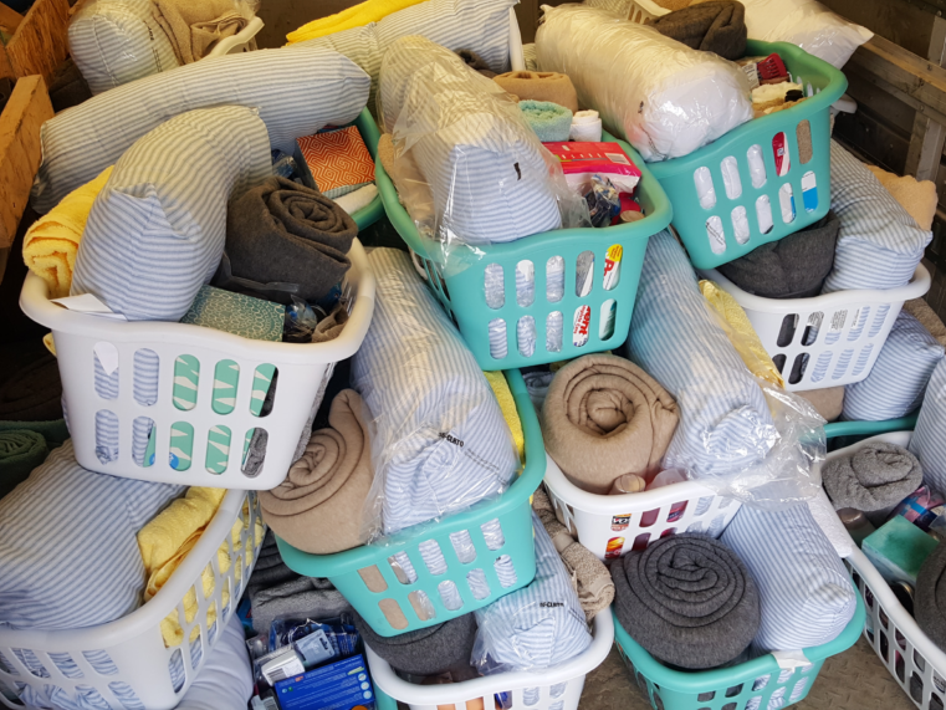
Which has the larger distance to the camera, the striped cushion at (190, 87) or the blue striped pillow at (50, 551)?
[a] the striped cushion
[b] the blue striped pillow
a
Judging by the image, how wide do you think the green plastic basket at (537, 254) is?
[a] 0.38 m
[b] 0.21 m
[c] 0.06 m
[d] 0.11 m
a
